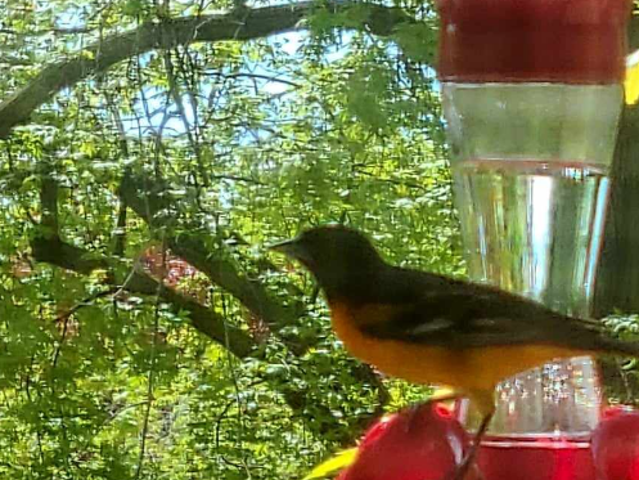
The spot at pixel (450,336) sits 78.3 centimetres from the camera.
The red plastic lid lies at roughly 78.2 centimetres from the camera.
The actual distance between the spot at pixel (450,336) and the red plastic lid at (532,34) is close to 12.4 centimetres.
The distance from the camera to the baltimore oriole is 78.5 centimetres.
Relative to the camera, the spot at pixel (535,110) sits at a depth of 86.0 centimetres.
Seen from the camera, the spot at pixel (387,285) lies at a depth of 80.9 centimetres.
In this image, the depth of the spot at pixel (487,40) is roughly 78.6 centimetres.
Between the baltimore oriole at (445,319) and the spot at pixel (487,40), the distance is 11.2 centimetres.
